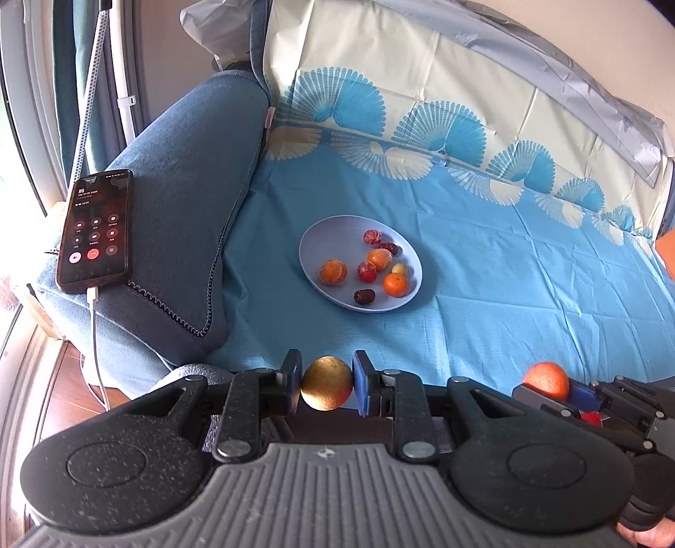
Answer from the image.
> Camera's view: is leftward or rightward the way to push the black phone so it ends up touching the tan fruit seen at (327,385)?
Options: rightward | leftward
rightward
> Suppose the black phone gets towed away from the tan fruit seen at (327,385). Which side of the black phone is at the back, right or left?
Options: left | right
right
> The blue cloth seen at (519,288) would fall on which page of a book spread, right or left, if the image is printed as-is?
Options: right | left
right
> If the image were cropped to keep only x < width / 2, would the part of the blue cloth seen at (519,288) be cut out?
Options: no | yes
yes
